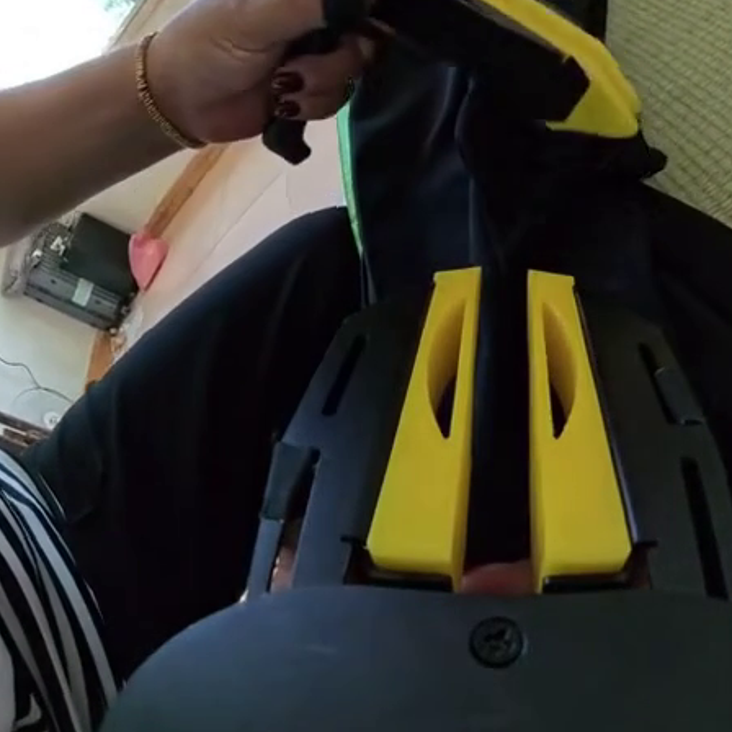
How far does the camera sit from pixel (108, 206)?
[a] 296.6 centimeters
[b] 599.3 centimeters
a
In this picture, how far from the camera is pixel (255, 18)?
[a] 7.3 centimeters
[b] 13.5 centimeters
b
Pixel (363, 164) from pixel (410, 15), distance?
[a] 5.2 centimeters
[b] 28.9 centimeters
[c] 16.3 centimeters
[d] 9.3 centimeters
c
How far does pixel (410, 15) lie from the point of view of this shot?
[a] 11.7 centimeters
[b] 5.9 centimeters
a
